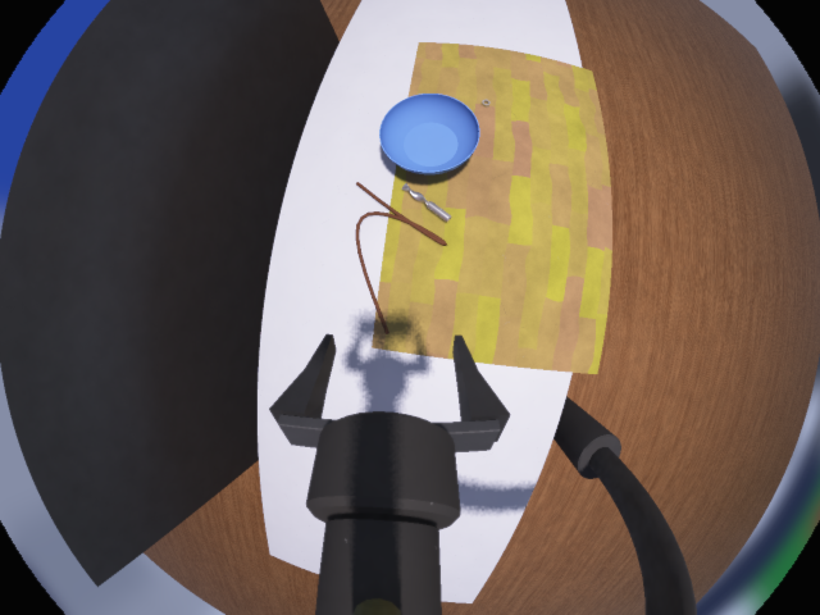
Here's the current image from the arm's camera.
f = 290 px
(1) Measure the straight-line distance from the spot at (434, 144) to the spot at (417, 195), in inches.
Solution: 3.7
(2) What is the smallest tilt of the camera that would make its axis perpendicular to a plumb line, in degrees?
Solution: 83
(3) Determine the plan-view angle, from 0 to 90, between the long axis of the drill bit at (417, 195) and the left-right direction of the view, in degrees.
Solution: 40
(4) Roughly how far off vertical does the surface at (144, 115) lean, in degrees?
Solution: 0
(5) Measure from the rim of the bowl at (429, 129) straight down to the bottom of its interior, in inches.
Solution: 1.7
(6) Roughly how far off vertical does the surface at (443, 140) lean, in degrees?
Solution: 90
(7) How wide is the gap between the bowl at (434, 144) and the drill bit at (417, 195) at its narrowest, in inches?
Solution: 0.9
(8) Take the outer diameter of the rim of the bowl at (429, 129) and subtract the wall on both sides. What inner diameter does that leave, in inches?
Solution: 5.6
